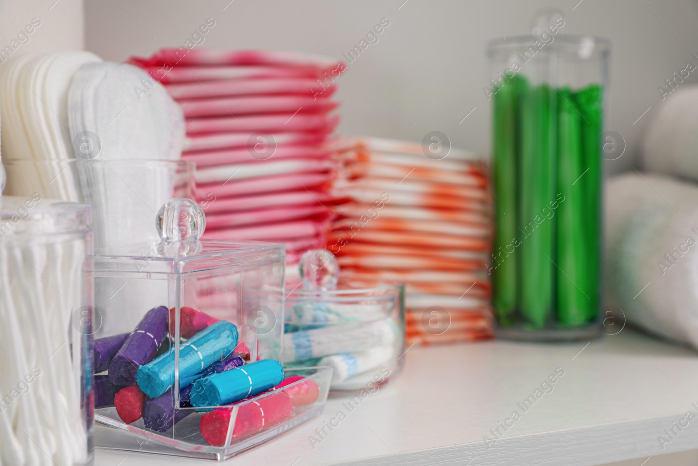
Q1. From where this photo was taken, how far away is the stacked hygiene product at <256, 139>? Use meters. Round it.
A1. 0.55 m

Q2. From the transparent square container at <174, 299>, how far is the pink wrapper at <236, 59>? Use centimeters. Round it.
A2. 19 cm

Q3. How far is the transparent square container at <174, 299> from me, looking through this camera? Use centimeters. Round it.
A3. 41 cm

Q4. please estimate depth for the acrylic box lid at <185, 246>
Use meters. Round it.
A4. 0.43 m

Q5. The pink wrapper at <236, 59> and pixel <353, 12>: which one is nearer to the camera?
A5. The pink wrapper at <236, 59>

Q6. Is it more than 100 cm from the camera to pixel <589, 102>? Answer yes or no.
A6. No

